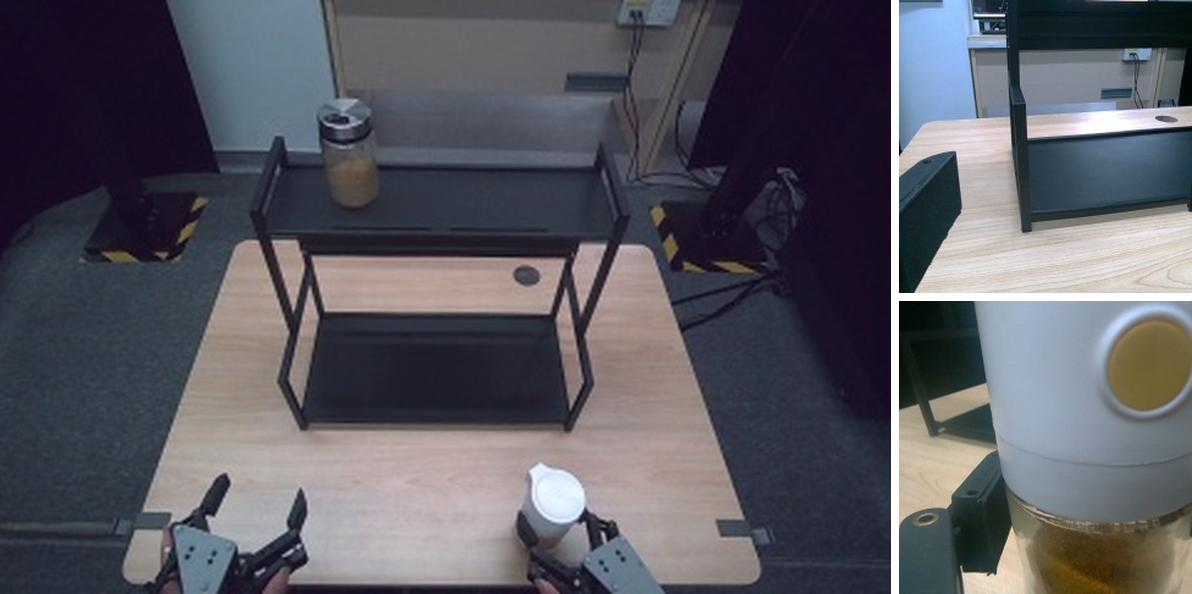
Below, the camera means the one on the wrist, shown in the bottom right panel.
More than 5 inches between the camera and the point at (948, 526)?
=> no
Estimate the true distance between the point at (912, 326) and the point at (959, 531). (in inches) Reply in plain English.
=> I get 55.7 inches.
The point at (959, 531) nearer to the lens than the point at (912, 326)?
=> yes
What's the z-distance of the point at (916, 440) from the camera (inches)? Reply in plain English.
=> 16.3 inches.
